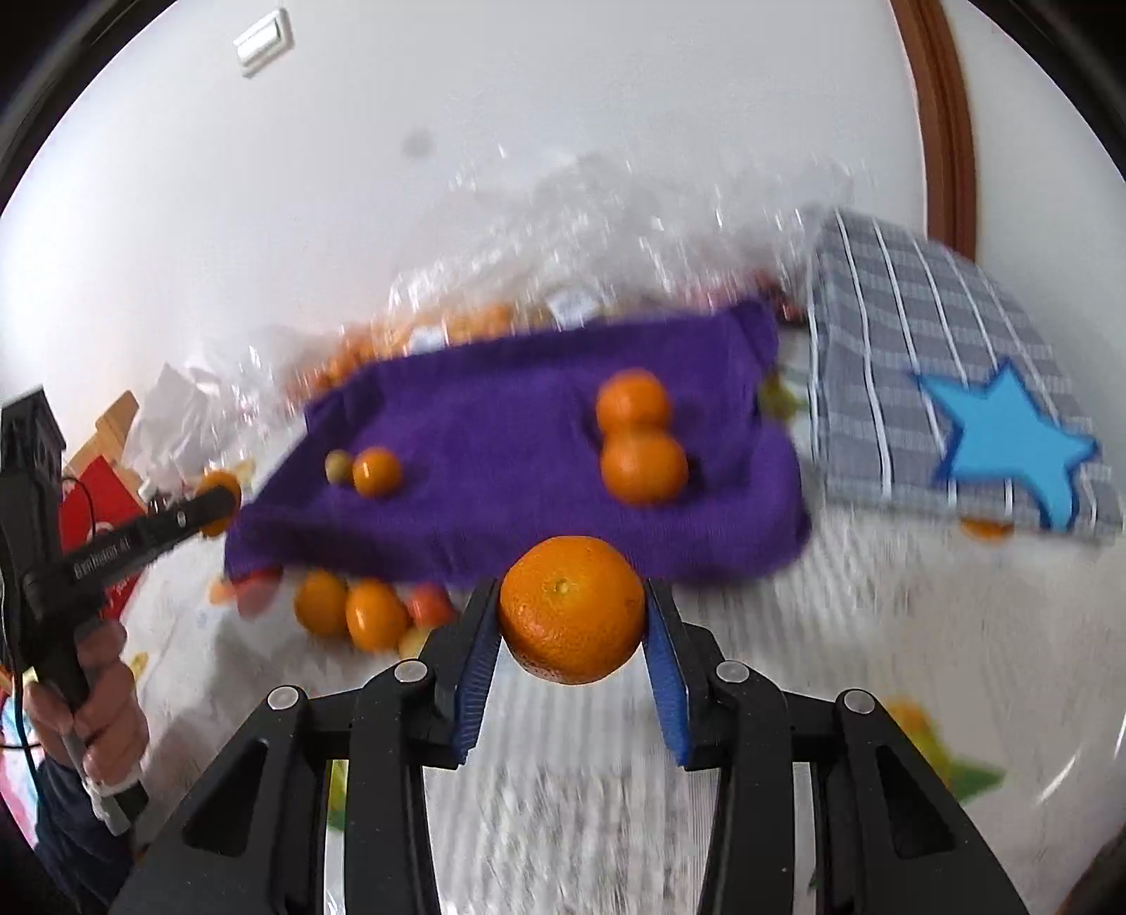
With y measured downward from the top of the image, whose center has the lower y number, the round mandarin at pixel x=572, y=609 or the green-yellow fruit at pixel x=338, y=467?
the green-yellow fruit
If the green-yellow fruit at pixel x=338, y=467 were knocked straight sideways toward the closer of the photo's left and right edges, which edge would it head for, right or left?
left
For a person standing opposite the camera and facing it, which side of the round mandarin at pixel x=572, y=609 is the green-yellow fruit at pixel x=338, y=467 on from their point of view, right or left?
right
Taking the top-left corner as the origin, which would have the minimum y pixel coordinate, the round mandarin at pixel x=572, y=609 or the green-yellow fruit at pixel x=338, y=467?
the green-yellow fruit
